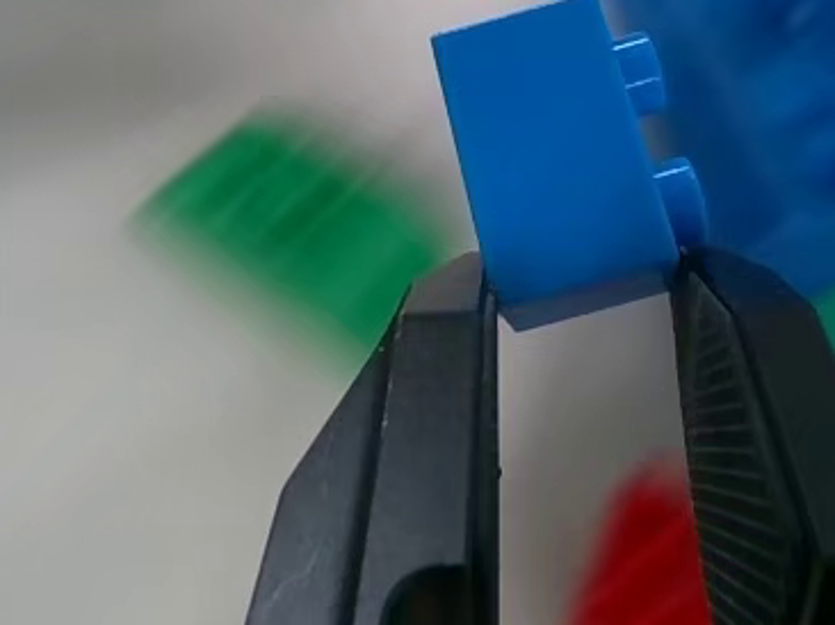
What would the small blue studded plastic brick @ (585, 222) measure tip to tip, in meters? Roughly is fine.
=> about 0.03 meters
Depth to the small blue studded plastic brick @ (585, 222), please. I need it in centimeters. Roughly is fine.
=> about 10 centimeters
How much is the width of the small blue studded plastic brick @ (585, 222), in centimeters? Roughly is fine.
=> about 2 centimeters
